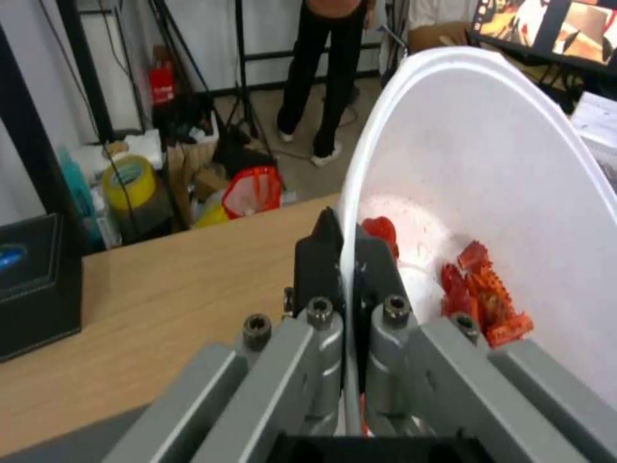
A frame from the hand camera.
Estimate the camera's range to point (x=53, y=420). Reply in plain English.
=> The depth is 404 mm.
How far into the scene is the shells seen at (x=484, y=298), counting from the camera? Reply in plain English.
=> Around 206 mm.
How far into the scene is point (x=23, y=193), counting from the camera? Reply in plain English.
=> I'd estimate 687 mm.
